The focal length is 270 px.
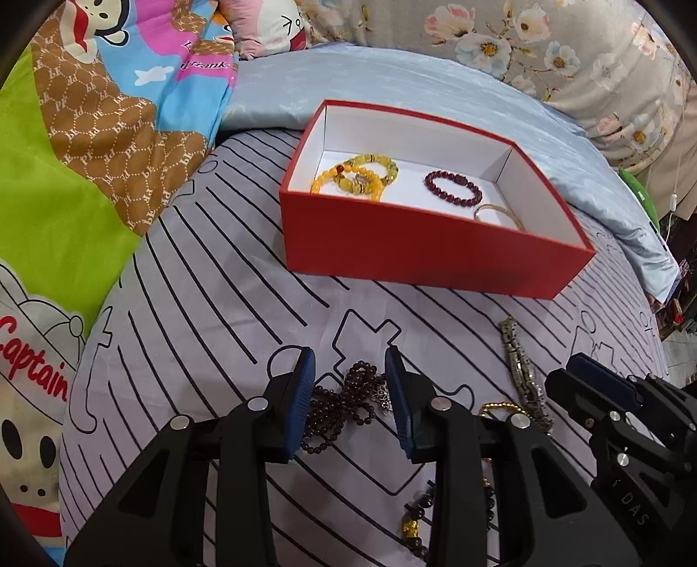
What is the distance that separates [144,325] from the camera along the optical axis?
0.455 ft

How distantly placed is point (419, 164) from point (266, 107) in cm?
20.4

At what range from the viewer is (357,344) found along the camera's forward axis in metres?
0.155

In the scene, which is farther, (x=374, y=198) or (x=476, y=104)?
(x=476, y=104)

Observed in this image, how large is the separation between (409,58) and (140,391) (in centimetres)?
106.4

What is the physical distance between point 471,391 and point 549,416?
70mm

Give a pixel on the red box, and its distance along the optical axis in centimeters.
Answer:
(418, 257), 16.0 centimeters

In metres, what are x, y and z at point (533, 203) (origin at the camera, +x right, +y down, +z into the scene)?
(0.191, -0.082, 0.220)

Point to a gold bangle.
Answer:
(497, 214)

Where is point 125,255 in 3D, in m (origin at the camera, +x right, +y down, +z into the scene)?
(-0.208, -0.026, 0.185)

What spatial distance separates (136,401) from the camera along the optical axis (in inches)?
4.37

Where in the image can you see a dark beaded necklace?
(344, 406)

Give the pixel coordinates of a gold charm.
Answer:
[414,524]

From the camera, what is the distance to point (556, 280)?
0.547 ft

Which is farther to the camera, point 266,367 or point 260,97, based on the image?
point 260,97

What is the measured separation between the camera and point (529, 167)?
22.2 centimetres

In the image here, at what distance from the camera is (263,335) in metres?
0.150

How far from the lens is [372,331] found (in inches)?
6.32

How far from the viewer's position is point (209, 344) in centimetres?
14.1

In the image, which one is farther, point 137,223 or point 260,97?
point 260,97

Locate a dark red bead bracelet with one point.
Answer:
[453,188]

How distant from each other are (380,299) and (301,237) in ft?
0.211
